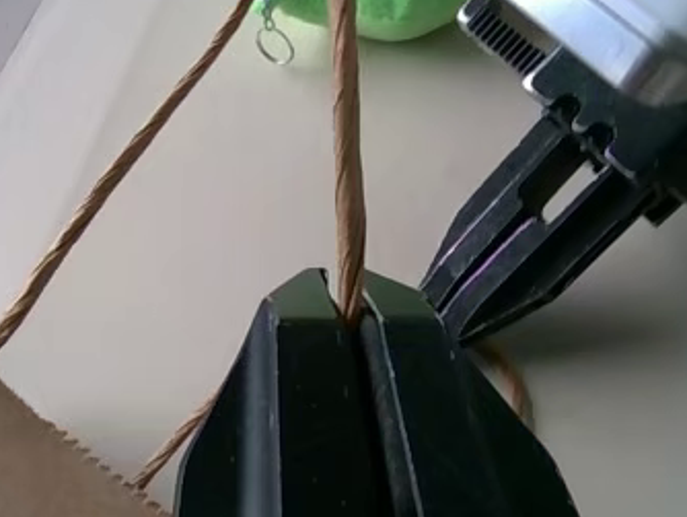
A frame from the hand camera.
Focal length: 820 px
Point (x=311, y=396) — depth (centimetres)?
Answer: 6.8 centimetres
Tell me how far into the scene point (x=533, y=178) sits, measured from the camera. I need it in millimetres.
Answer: 201 millimetres
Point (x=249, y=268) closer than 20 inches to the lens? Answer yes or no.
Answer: yes
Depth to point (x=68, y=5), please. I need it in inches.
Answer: 13.7 inches
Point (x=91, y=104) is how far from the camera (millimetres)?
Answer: 302 millimetres
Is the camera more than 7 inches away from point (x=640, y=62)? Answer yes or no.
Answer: no
